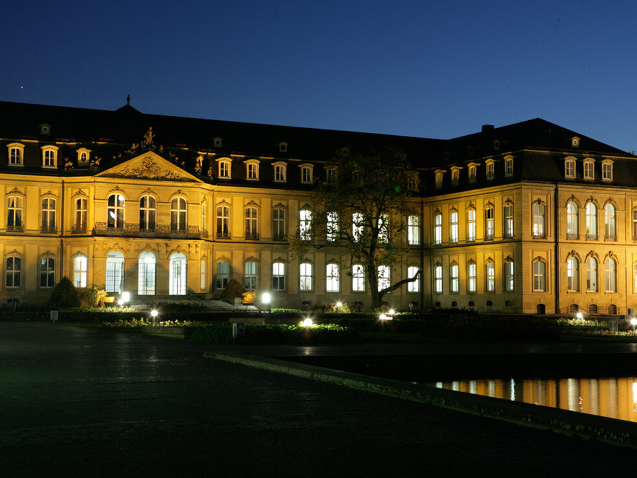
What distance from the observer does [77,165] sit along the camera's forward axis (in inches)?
2420

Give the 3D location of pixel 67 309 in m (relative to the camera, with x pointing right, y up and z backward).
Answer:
(-14.37, -4.03, -49.41)

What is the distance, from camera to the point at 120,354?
21.9m

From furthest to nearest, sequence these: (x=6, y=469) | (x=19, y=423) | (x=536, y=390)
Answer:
(x=536, y=390), (x=19, y=423), (x=6, y=469)

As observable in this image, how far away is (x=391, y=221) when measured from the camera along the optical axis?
5128cm

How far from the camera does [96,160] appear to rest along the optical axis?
6052 centimetres

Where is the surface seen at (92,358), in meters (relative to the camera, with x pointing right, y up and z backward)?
(-5.41, -2.85, -20.63)

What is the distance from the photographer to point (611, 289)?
2484 inches

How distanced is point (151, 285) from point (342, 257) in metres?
16.5

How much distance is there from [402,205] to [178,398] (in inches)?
1461

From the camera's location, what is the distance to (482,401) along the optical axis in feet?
37.9

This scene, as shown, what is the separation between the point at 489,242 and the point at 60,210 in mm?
31310

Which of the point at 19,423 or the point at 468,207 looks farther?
the point at 468,207

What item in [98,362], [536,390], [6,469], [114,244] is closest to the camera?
[6,469]

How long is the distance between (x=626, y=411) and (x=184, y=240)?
4975cm

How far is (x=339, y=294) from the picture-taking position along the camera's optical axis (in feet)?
225

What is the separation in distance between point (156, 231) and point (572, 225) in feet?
98.8

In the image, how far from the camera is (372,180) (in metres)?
49.4

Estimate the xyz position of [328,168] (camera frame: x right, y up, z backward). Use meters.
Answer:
(0.83, 5.59, -68.12)

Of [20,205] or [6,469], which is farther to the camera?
[20,205]

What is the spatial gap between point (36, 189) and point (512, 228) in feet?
112

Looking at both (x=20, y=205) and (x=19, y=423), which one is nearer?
(x=19, y=423)

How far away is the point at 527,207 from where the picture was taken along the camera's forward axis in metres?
60.9
